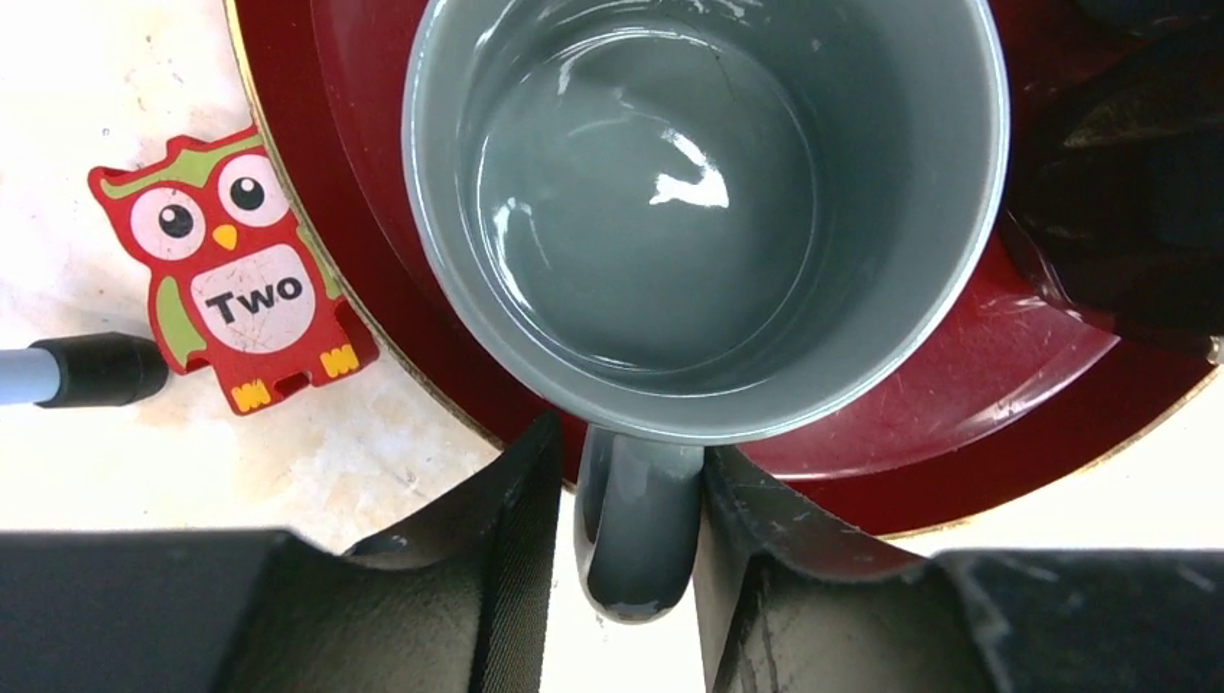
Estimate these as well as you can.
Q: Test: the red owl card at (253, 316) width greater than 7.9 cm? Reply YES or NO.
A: NO
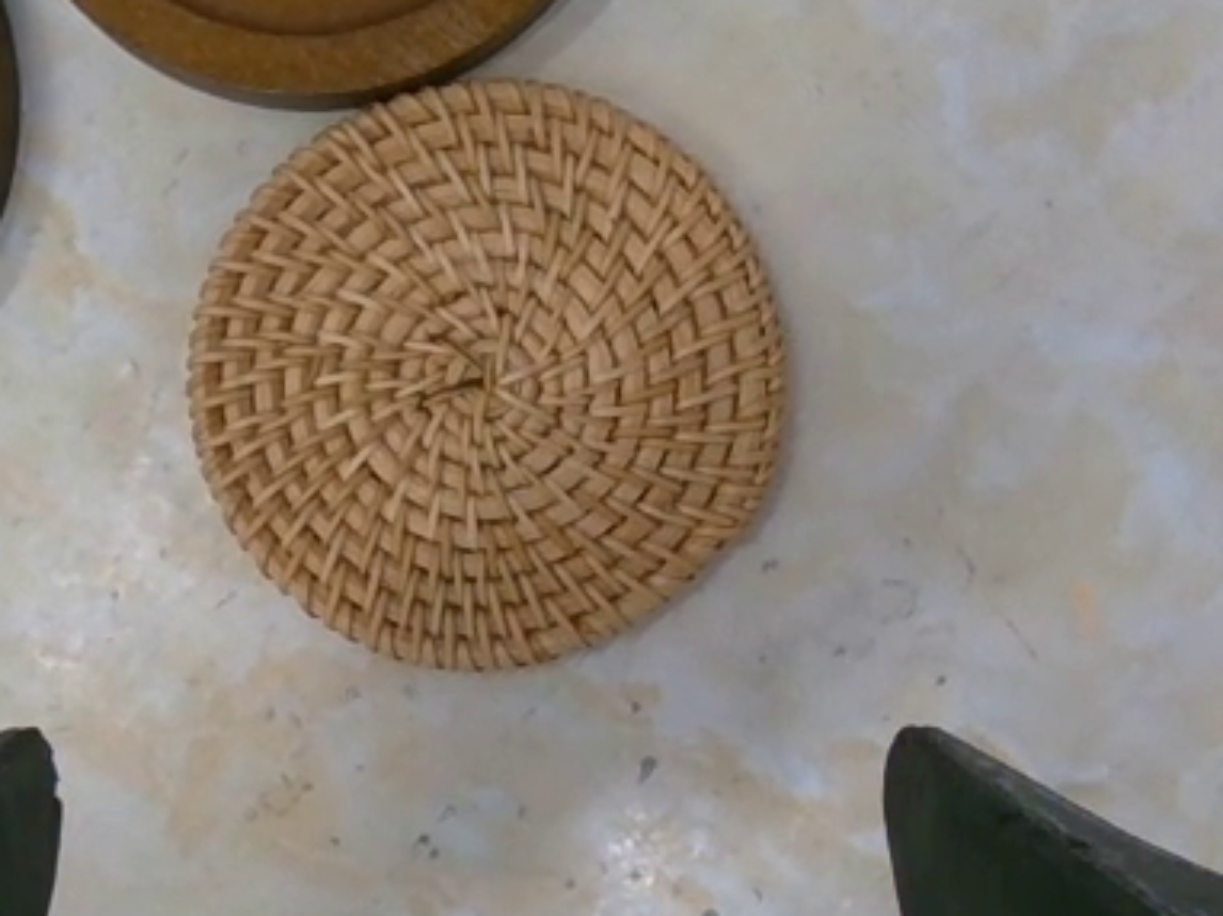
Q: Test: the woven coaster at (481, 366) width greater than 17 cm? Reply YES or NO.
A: NO
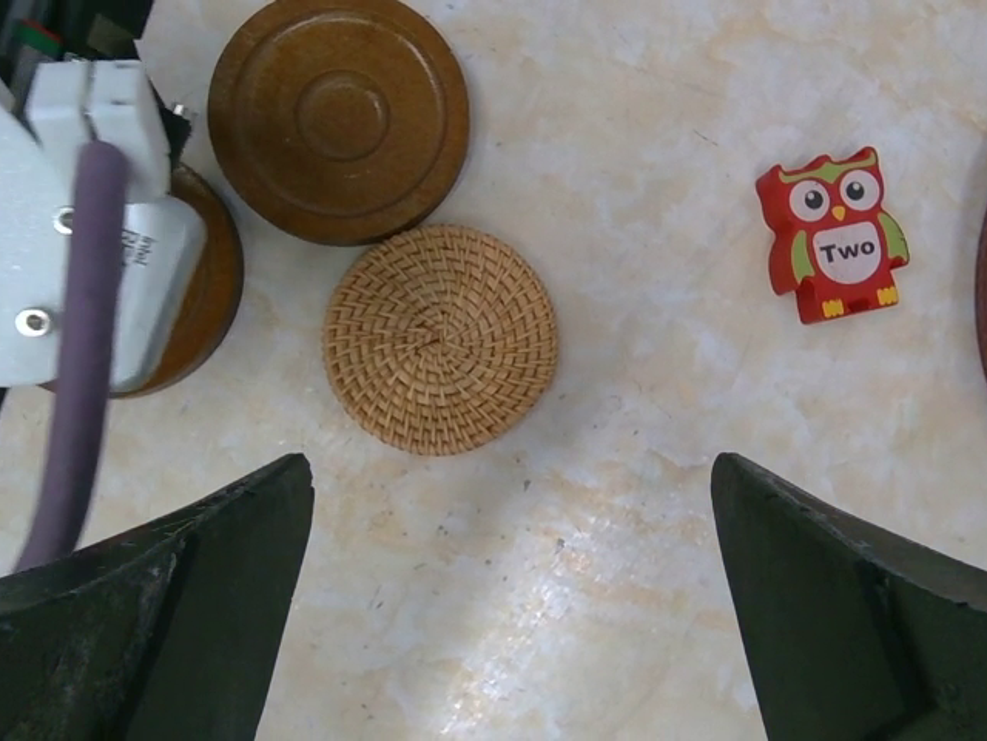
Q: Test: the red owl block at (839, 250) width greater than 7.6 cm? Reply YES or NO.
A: NO
